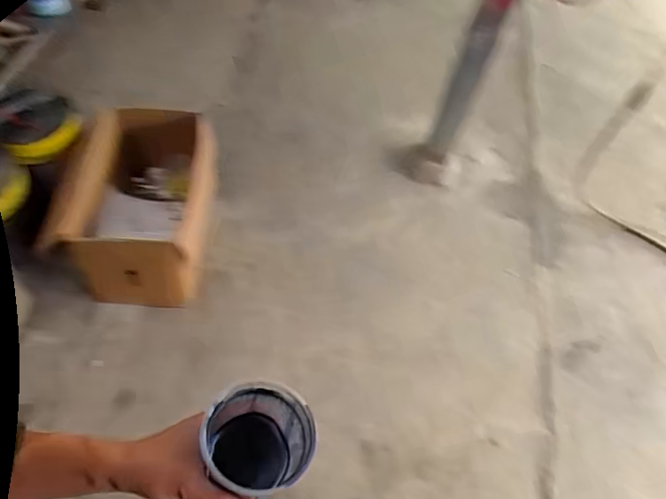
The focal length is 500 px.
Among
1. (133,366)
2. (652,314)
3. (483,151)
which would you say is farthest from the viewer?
(483,151)

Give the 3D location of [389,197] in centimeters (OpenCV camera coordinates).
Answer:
(21.8, -20.1, 194.0)

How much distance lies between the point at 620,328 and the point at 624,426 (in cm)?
33.4

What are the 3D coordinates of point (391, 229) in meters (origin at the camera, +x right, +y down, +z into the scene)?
(0.221, -0.075, 1.877)

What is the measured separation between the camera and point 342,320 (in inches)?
66.11

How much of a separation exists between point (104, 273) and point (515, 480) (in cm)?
133.4

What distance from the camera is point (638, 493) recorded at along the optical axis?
1.41 m

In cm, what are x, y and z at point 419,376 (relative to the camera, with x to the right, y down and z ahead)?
(26.9, 39.6, 155.9)

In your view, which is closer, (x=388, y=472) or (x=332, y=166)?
(x=388, y=472)

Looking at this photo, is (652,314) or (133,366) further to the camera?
(652,314)

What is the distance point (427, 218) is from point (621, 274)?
0.72 meters

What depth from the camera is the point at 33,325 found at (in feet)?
5.12

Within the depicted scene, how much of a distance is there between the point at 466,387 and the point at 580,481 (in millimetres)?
390

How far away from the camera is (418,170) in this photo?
1.95m

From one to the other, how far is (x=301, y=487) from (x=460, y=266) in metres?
0.94

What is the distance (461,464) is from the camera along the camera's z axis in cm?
139.8

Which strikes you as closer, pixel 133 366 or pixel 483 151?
pixel 133 366

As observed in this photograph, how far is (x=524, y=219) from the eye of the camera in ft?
6.50

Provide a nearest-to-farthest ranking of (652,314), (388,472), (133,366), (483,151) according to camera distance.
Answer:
(388,472) → (133,366) → (652,314) → (483,151)

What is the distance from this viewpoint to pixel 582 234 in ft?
6.31

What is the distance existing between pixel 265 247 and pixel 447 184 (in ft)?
2.48

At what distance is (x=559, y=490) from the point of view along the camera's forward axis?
4.533ft

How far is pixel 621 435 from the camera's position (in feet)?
4.93
